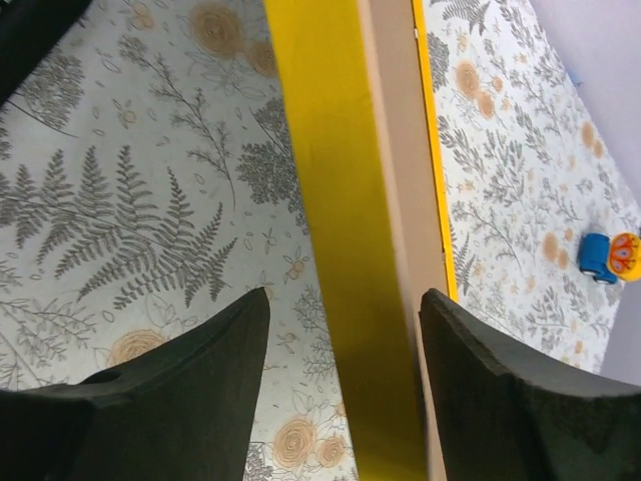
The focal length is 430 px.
From the viewpoint of this photo, the point at (280,437) is 349 millimeters away.
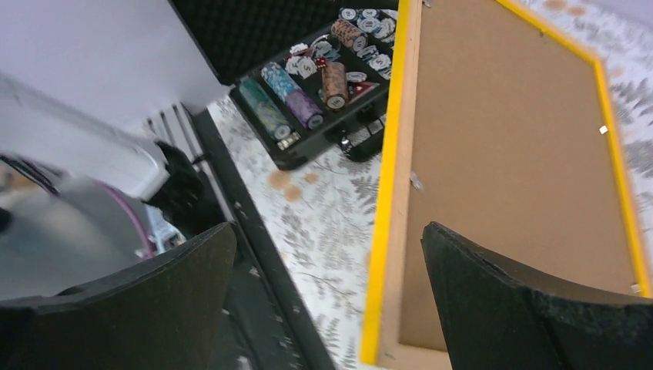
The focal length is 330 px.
From the viewpoint of this photo, the point at (275,214) is 519 millimeters away.
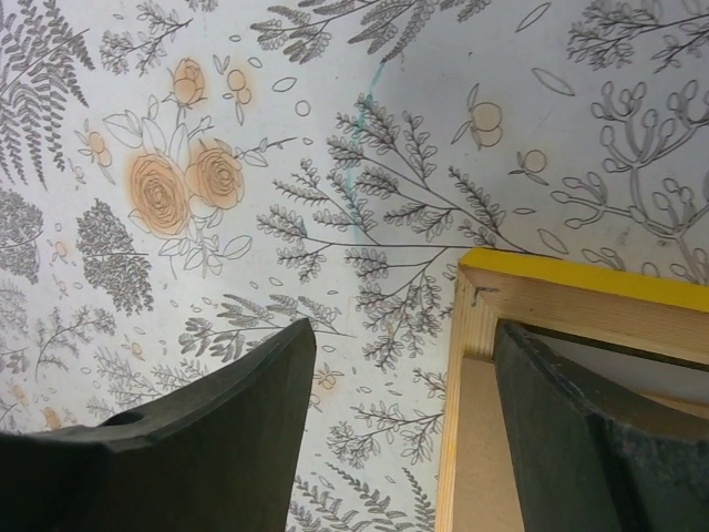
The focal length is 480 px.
From the viewpoint of this photo, the point at (34,102) is 261 millimeters away.
